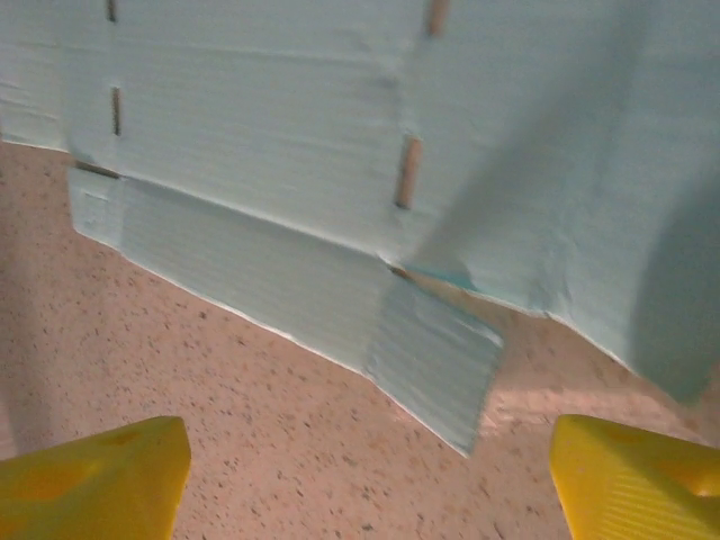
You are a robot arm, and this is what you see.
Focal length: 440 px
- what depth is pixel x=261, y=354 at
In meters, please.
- 0.179 meters
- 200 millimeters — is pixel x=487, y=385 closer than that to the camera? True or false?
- True
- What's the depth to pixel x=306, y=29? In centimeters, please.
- 13.3 centimeters
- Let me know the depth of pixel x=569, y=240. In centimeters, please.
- 10.7 centimeters
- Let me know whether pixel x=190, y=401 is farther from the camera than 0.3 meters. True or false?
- False
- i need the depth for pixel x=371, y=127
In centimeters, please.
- 12.9 centimeters
